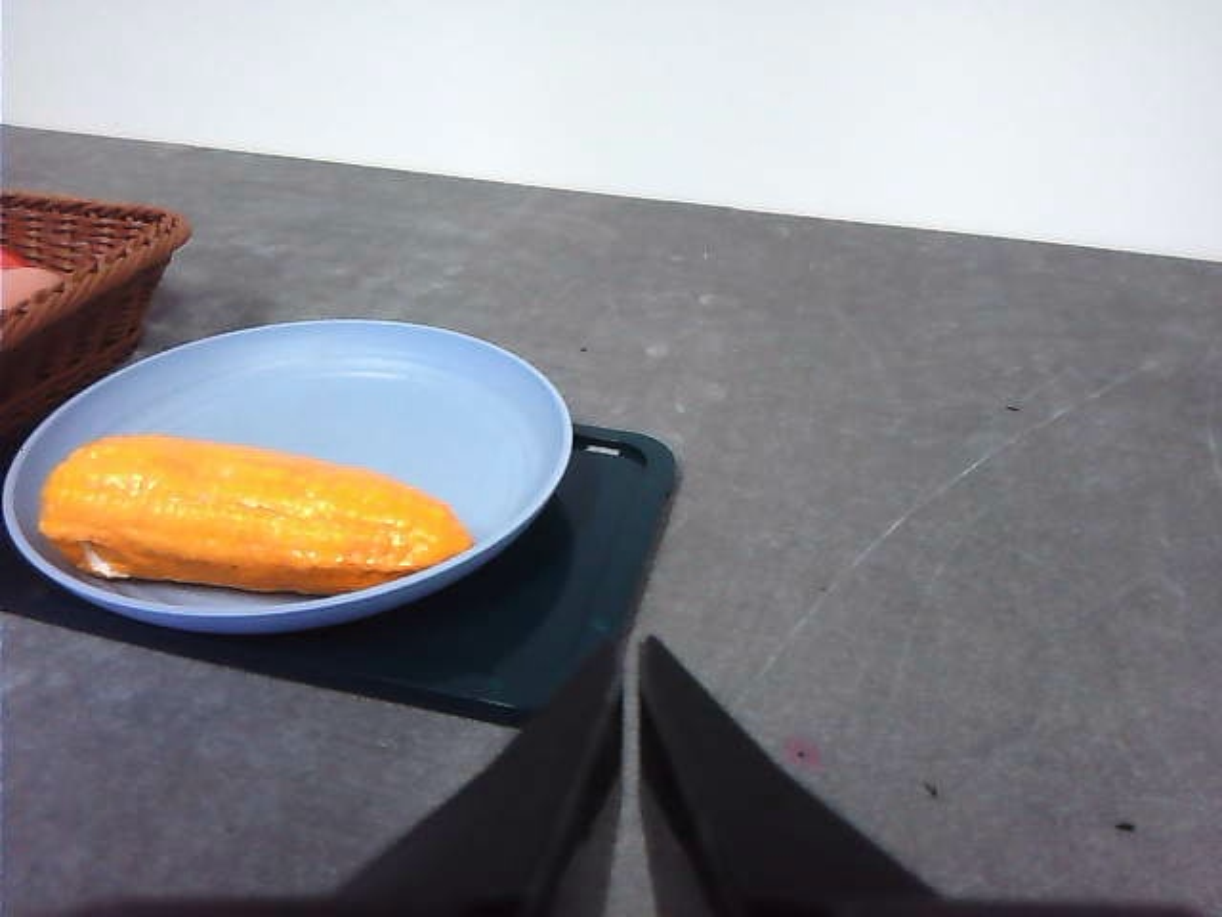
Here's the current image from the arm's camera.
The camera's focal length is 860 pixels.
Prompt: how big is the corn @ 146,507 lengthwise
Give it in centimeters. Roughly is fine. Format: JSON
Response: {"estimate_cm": 13}

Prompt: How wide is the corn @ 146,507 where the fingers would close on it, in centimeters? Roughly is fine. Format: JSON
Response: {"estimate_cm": 4}

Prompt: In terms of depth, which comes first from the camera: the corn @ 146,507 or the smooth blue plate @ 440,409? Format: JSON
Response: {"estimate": "corn"}

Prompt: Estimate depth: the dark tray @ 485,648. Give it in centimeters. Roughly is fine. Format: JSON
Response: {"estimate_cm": 28}

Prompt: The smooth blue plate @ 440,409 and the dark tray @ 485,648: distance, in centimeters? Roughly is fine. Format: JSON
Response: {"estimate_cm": 14}

